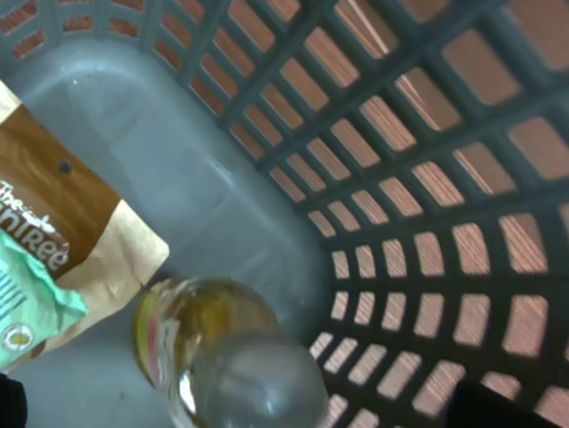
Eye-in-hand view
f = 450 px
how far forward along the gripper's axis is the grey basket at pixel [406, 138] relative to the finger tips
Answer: About 11.0 centimeters.
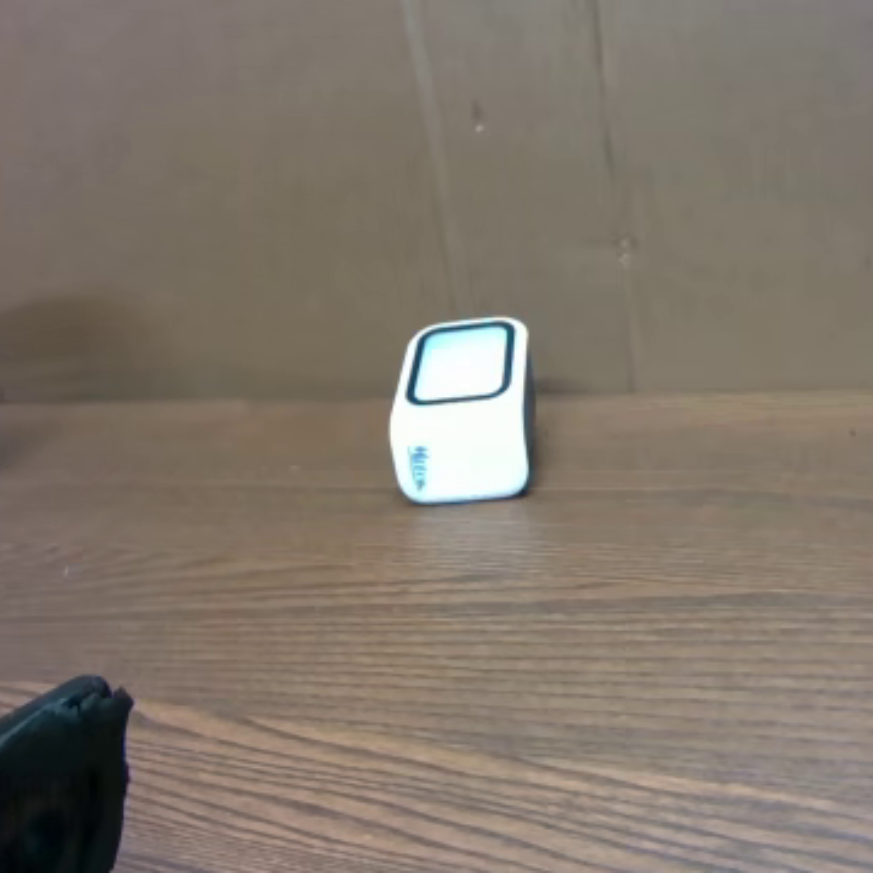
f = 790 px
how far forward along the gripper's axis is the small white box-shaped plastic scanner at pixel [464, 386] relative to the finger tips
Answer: About 42.1 centimeters.
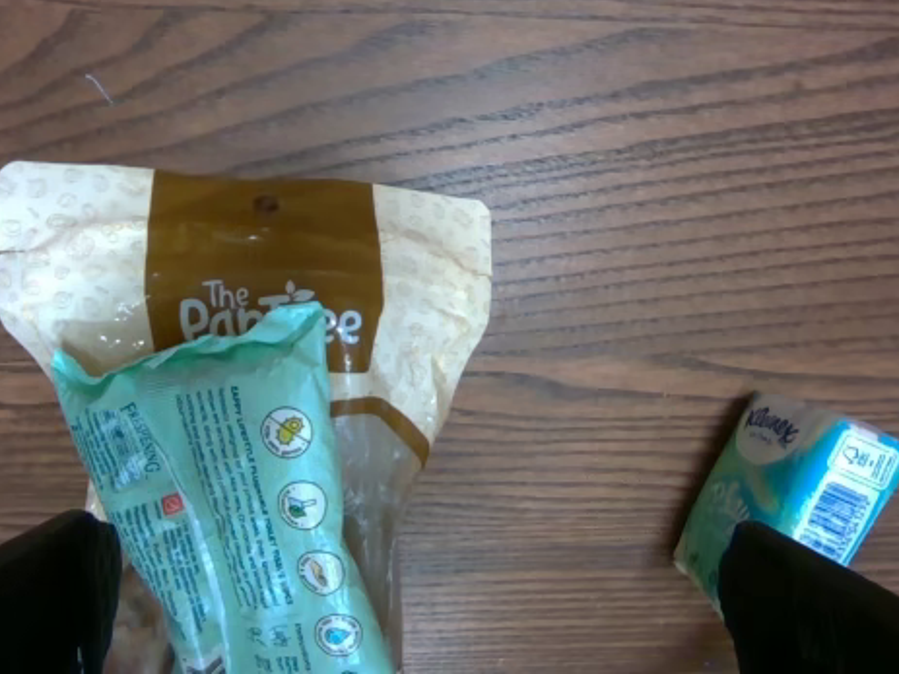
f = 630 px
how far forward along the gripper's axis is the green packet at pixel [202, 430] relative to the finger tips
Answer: About 6.0 centimeters.
